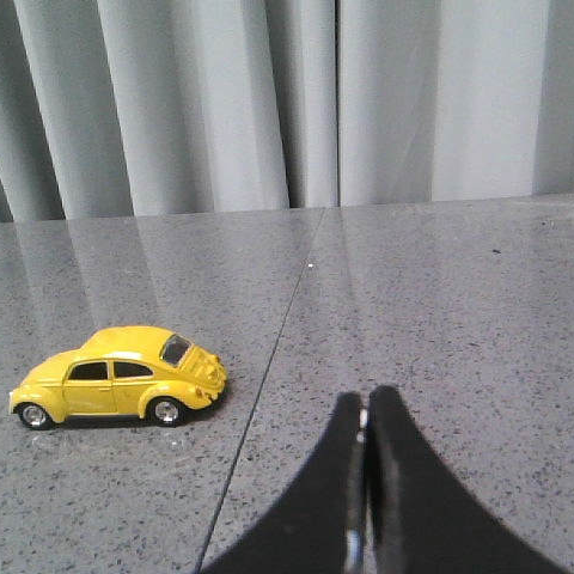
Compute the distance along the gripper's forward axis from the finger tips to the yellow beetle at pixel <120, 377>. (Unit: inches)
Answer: Approx. 6.3 inches.
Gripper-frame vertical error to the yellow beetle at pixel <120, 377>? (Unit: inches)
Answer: 3.2 inches down.
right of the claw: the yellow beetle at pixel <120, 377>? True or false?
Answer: False.
